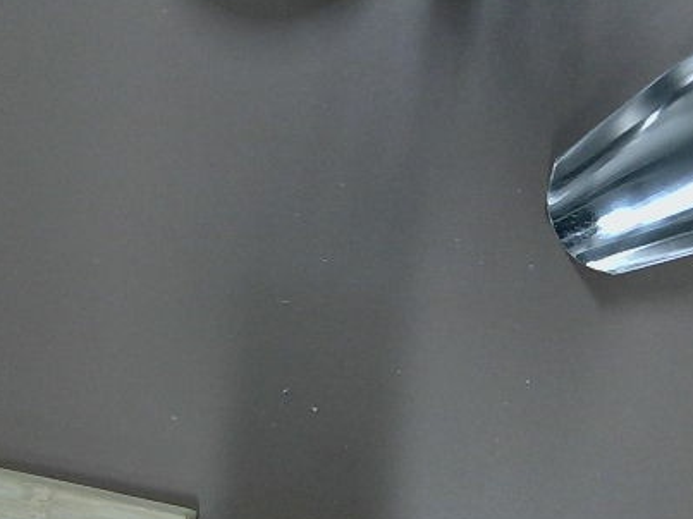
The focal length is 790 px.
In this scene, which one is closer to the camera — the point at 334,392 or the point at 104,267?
the point at 334,392

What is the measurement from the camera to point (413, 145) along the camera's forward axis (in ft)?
1.47

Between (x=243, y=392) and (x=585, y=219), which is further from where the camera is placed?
(x=243, y=392)

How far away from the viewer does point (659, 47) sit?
434 mm

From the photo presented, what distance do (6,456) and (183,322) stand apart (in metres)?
0.13

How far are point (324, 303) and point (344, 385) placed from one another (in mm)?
47

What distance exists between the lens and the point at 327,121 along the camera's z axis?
45.7 cm

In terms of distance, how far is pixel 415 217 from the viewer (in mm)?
443

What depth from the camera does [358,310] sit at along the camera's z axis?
44.1cm

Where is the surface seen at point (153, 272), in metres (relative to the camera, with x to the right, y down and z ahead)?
(-0.109, 0.008, 0.461)

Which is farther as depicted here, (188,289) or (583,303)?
(188,289)

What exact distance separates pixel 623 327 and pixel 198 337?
0.769ft

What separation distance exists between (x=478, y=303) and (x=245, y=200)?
0.14 meters

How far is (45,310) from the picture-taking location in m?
0.47

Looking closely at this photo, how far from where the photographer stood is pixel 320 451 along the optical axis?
43.5 centimetres

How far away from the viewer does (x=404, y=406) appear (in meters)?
0.43

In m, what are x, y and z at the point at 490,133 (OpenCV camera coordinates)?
(0.081, -0.071, 0.442)

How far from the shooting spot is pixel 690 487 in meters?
0.40

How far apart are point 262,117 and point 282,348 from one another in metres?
0.13

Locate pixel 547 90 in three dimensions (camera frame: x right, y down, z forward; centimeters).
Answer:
(11.2, -9.4, 44.0)

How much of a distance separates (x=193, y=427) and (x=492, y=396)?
0.547 feet
